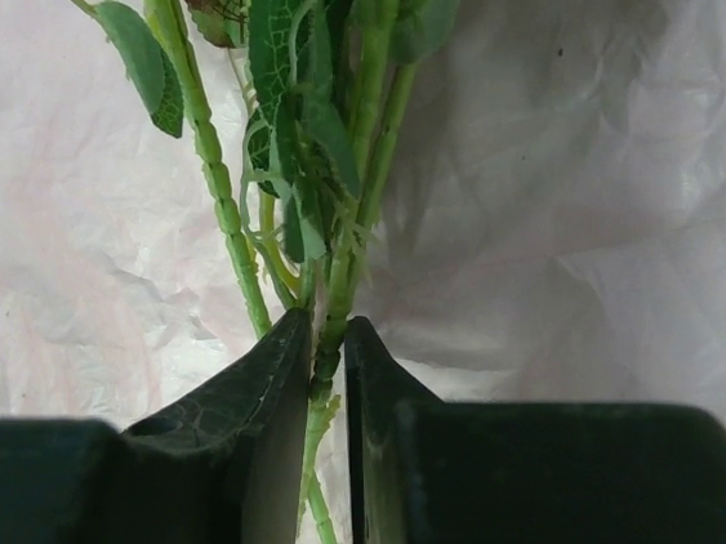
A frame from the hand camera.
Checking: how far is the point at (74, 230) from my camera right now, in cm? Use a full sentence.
In camera coordinates, the point at (74, 230) has a depth of 20.4 cm.
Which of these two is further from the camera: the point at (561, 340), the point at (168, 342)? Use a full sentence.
Of the point at (561, 340) and the point at (168, 342), the one farther from the camera is the point at (168, 342).
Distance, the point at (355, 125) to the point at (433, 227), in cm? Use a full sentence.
A straight line from the point at (355, 125) to the point at (433, 227) would be 3.6 cm long.
